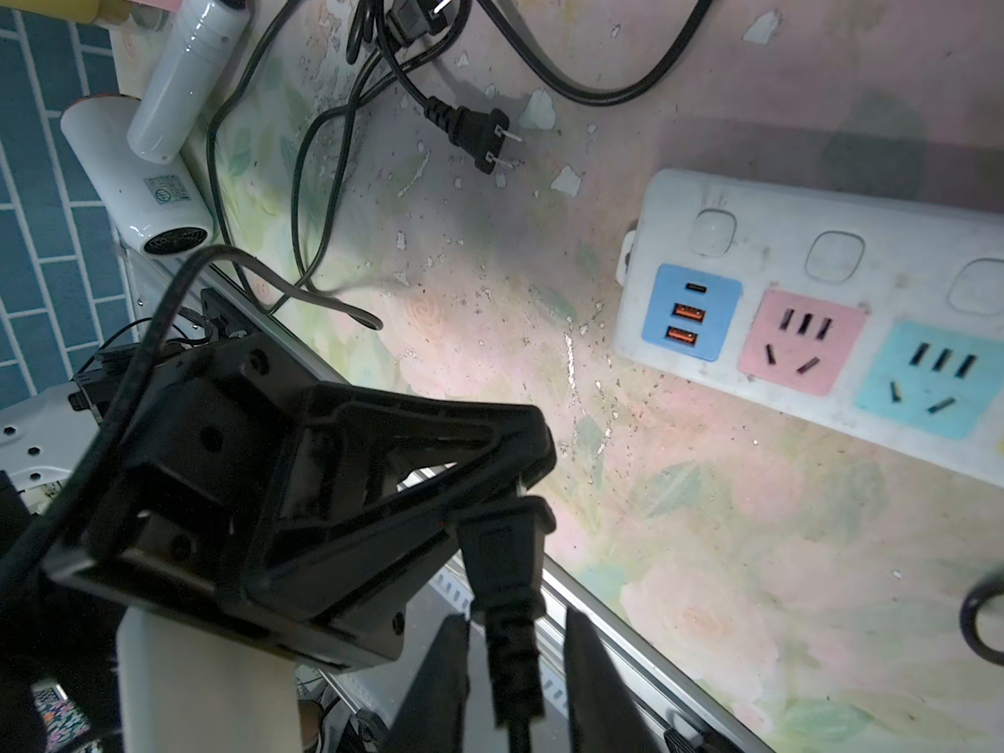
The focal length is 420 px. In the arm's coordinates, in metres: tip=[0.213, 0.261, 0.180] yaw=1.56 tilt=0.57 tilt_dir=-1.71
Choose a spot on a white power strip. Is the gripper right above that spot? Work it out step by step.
White power strip: at (907, 322)
Going straight down, the gripper lands at: (505, 629)
Offset right in the picture ≈ 0.077 m
Offset up in the picture ≈ 0.047 m
Picture right, in the arm's axes = (cos(yaw), sin(yaw)) = (cos(1.56), sin(1.56)) = (0.011, 1.000)
Picture up, in the arm's axes = (-sin(yaw), cos(yaw)) = (-1.000, 0.011)
Move = offset right × picture right + offset up × picture up = 0.077 × (0.011, 1.000) + 0.047 × (-1.000, 0.011) = (-0.046, 0.078) m
New position = tip + move = (0.213, 0.261) + (-0.046, 0.078) = (0.167, 0.339) m
Length of the move = √((-0.046)² + 0.078²) = 0.091 m
Lined up (within 0.02 m)? 0.091 ≥ 0.02, so no
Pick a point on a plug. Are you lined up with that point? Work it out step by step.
Plug: at (476, 129)
Going straight down, the gripper lands at: (505, 629)
Offset right in the picture ≈ -0.115 m
Offset up in the picture ≈ 0.116 m
Picture right, in the arm's axes = (cos(yaw), sin(yaw)) = (cos(1.56), sin(1.56)) = (0.011, 1.000)
Picture up, in the arm's axes = (-sin(yaw), cos(yaw)) = (-1.000, 0.011)
Move = offset right × picture right + offset up × picture up = -0.115 × (0.011, 1.000) + 0.116 × (-1.000, 0.011) = (-0.117, -0.114) m
New position = tip + move = (0.213, 0.261) + (-0.117, -0.114) = (0.096, 0.147) m
Length of the move = √((-0.117)² + (-0.114)²) = 0.163 m
Lined up (within 0.02 m)? 0.163 ≥ 0.02, so no
